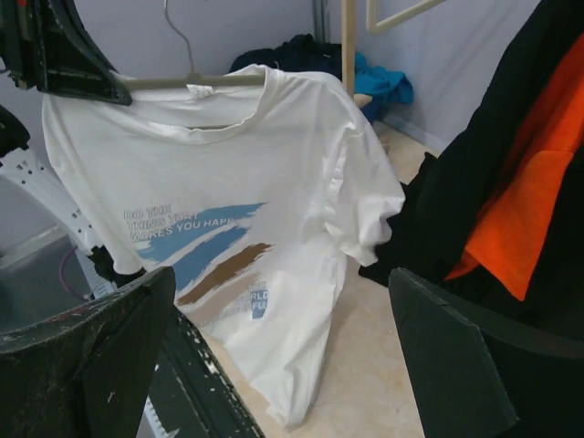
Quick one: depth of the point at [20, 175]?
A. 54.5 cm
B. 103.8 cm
A
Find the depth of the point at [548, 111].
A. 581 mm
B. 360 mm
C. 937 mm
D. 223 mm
B
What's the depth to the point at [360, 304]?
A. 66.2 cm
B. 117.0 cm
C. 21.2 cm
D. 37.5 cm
A
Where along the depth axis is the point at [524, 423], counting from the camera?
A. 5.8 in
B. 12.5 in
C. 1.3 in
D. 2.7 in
D
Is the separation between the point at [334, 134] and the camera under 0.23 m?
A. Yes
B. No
B
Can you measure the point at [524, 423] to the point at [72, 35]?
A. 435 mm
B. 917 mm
A
